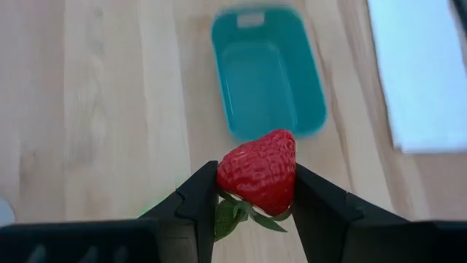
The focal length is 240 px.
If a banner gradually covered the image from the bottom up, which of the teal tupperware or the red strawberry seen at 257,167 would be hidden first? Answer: the red strawberry
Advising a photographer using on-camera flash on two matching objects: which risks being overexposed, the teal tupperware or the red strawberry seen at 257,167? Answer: the red strawberry
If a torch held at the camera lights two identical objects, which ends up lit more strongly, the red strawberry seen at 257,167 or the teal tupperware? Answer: the red strawberry
